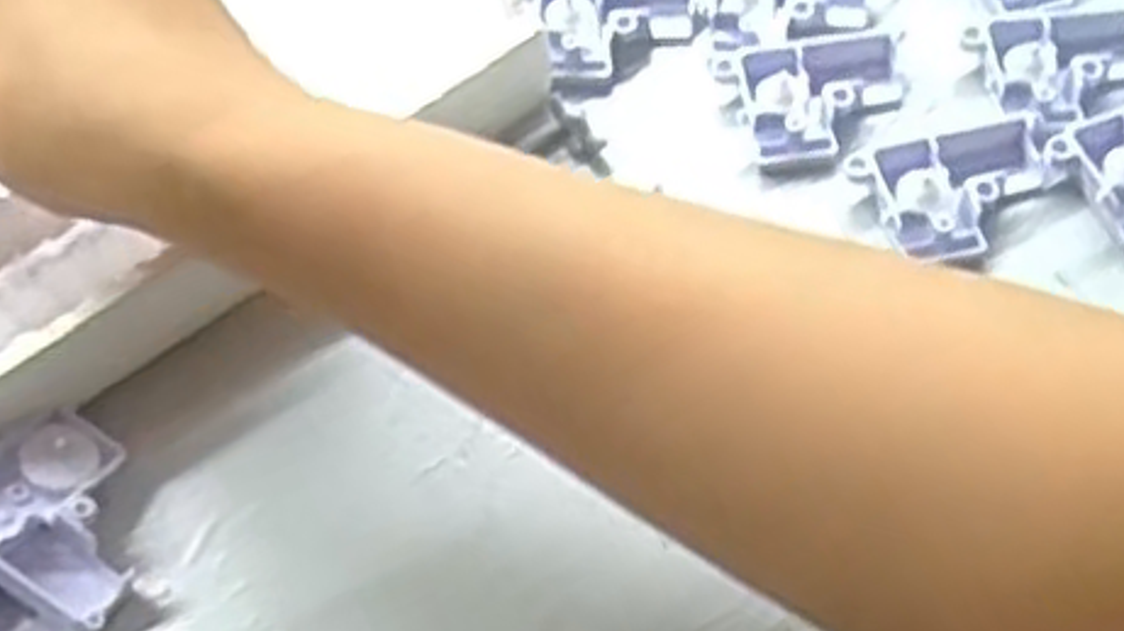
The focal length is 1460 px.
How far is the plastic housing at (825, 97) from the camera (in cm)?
39.8
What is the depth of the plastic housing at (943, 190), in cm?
38.0
